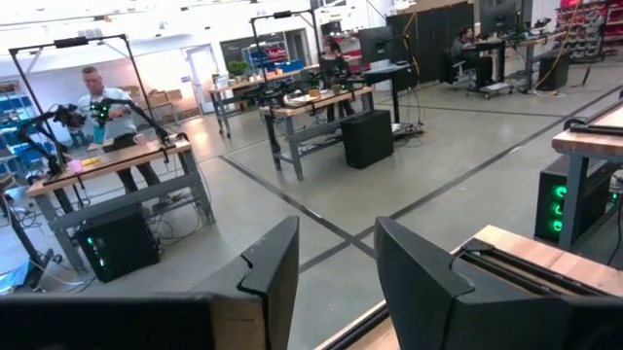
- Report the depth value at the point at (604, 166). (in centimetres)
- That's 156.1 cm.
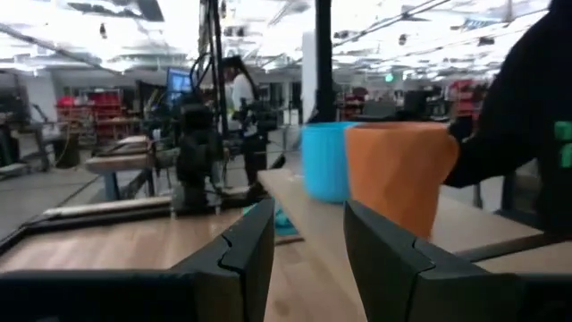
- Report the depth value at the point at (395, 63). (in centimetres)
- That's 512.8 cm.
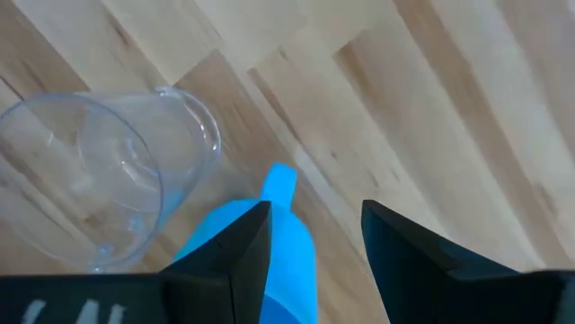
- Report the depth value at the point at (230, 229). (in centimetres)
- That's 7.9 cm.
